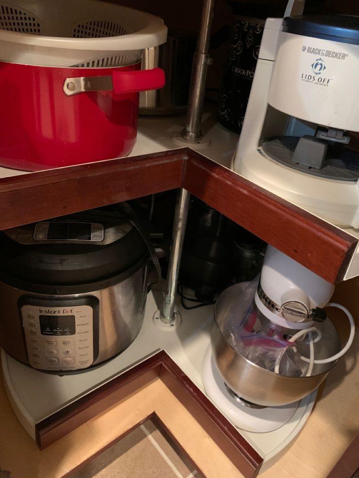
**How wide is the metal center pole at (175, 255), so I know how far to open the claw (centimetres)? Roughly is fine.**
~2 cm

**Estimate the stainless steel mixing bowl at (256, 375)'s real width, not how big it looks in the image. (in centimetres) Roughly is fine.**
~20 cm

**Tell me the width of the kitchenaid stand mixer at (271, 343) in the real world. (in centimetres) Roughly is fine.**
~22 cm

